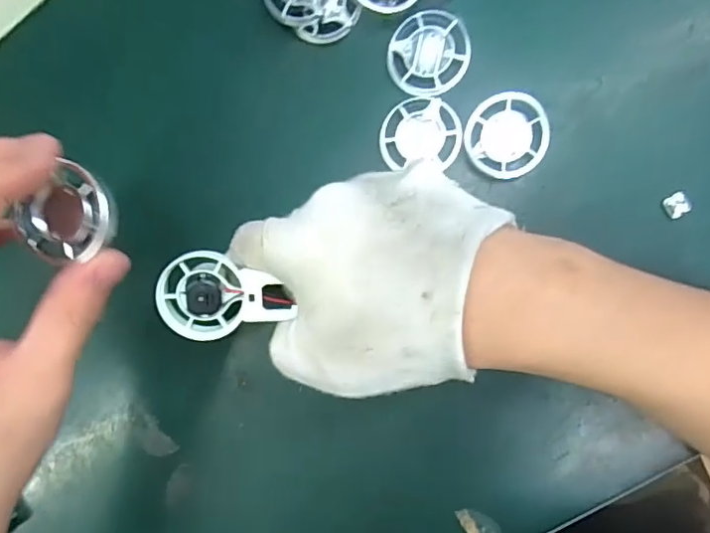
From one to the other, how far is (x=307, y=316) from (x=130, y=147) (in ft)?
0.559

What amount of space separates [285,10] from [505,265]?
0.573 ft

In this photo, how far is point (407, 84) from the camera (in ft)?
0.983

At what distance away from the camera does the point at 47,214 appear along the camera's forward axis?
0.218 meters

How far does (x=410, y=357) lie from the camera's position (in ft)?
0.720

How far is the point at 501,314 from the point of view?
0.214 metres

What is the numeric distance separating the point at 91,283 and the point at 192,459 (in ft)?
0.502

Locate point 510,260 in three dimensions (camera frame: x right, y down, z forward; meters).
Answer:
(0.058, -0.002, 0.221)

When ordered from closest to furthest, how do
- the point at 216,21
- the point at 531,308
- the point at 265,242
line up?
the point at 531,308 → the point at 265,242 → the point at 216,21

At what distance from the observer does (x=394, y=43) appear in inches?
11.80

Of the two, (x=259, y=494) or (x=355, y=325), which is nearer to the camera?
(x=355, y=325)

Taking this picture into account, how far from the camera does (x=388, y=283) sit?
0.218 m

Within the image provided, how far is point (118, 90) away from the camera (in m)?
0.325

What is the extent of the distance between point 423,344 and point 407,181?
0.072 metres

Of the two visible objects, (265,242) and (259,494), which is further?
(259,494)

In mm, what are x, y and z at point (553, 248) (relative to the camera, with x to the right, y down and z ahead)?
(76, -6, 230)

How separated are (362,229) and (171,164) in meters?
0.159

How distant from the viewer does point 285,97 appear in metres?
0.329

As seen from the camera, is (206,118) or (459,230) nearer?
(459,230)

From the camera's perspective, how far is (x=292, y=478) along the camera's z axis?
1.056ft

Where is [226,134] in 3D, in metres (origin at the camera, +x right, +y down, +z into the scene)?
(-0.074, -0.074, 0.332)

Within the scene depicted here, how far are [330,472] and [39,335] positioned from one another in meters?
0.183

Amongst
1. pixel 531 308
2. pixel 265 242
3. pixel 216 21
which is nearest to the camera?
pixel 531 308
